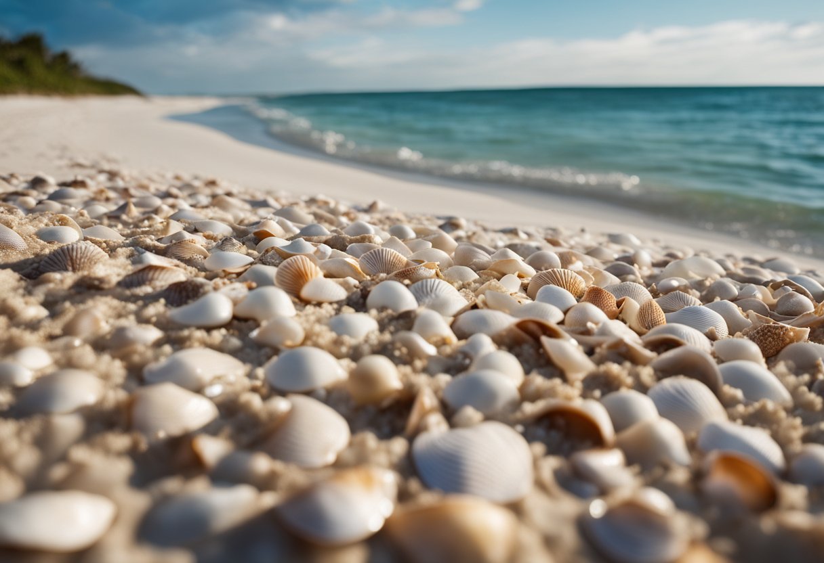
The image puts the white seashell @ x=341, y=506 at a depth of 23.3 cm.
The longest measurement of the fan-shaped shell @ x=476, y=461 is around 4.2 cm.
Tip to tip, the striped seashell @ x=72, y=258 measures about 3.6 cm.
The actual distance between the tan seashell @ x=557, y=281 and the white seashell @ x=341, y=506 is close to 26.1 cm.
